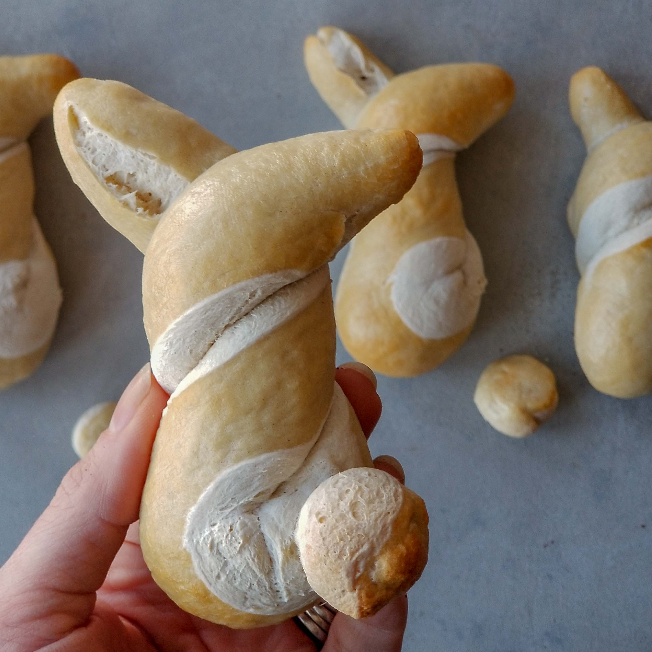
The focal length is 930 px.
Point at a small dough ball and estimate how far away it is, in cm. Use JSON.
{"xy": [363, 541], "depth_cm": 22.9}
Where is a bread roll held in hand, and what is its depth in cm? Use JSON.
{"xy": [255, 364], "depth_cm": 25.1}
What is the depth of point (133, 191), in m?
0.267
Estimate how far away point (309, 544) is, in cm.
23.2
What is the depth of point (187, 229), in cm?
24.7
